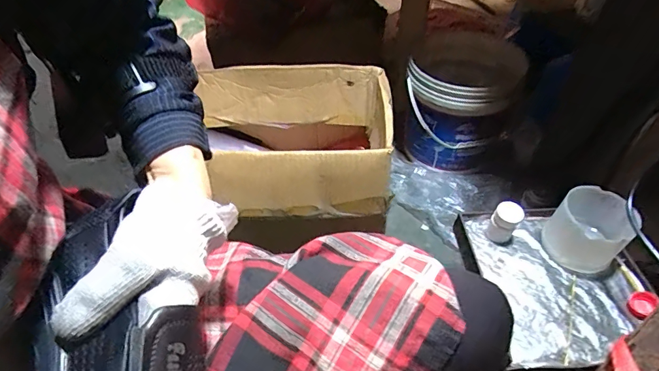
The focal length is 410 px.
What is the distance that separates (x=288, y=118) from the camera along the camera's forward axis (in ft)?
2.913

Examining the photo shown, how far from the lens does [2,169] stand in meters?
0.196

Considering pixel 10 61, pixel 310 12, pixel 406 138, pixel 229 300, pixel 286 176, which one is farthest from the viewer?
pixel 310 12

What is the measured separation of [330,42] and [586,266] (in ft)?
2.801

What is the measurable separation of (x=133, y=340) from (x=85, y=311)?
3.4 cm

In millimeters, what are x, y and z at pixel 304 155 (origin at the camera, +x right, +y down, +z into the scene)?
(-38, -47, 642)

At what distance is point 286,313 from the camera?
33.1cm

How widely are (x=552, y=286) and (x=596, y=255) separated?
6.7 cm

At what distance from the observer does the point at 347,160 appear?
0.635 meters

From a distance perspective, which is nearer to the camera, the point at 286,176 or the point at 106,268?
the point at 106,268

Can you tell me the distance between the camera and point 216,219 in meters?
0.284

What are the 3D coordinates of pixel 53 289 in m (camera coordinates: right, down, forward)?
(-0.176, 0.066, 0.258)

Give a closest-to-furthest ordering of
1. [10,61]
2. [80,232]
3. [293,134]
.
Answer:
[10,61], [80,232], [293,134]

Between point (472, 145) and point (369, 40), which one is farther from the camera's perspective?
point (369, 40)

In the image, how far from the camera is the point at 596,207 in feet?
1.921

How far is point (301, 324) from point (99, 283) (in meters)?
0.154

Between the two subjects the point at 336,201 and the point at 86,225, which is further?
the point at 336,201

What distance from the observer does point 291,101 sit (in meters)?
0.875

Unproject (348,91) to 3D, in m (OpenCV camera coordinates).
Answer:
(0.039, -0.192, 0.843)

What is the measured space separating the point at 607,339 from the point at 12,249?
1.982ft

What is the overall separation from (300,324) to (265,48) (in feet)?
3.477

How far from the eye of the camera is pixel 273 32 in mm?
1212

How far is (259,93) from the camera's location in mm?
871
